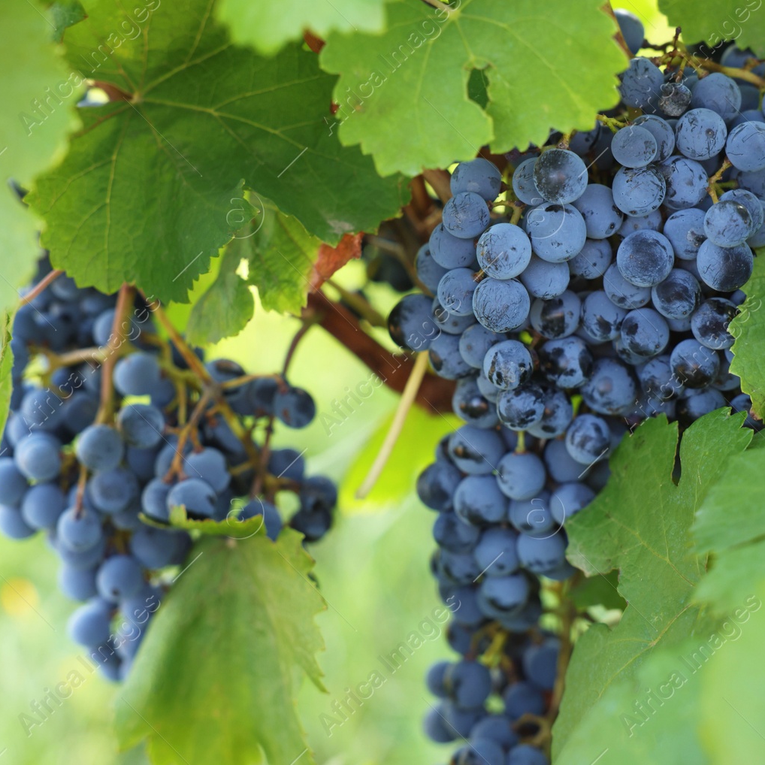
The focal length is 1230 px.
Can you measure the brown stem seen at (380, 356) to the grapevine stem seen at (395, 425), in cm? A rough figure will do. Answer in JSON.
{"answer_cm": 4}
